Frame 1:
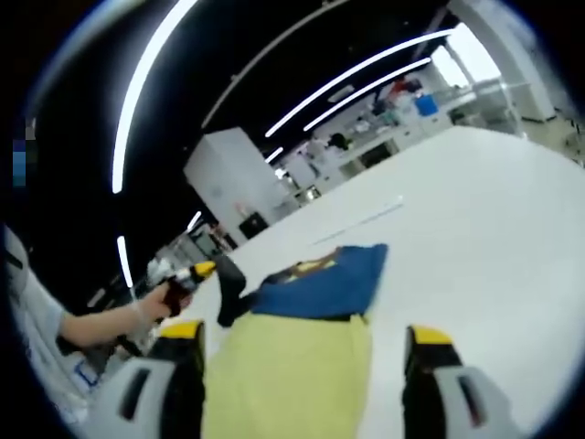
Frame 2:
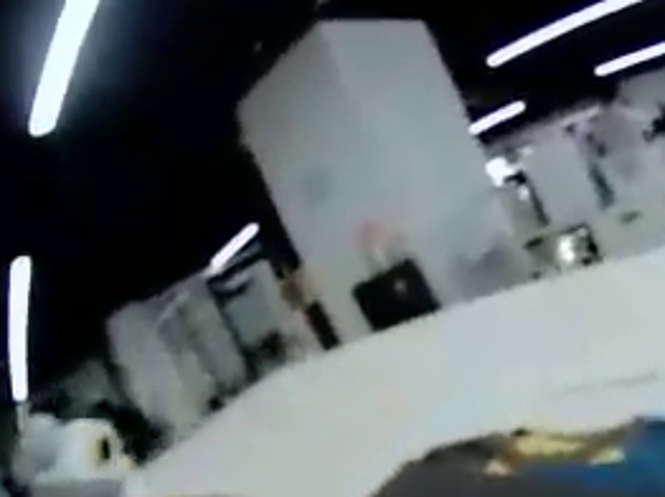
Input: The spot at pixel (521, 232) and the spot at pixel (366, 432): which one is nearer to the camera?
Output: The spot at pixel (366, 432)
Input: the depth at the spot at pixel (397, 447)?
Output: Approx. 0.58 m
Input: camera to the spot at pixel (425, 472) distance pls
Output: Approx. 0.46 m
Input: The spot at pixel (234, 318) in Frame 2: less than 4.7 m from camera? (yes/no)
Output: No
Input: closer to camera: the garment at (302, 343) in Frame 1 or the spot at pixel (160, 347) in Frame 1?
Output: The spot at pixel (160, 347) in Frame 1
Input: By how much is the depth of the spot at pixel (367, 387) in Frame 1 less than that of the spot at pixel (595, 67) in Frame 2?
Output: 5.64 m
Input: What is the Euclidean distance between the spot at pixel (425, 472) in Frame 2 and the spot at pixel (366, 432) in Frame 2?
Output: Approx. 0.26 m
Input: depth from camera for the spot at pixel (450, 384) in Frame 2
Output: Approx. 0.72 m
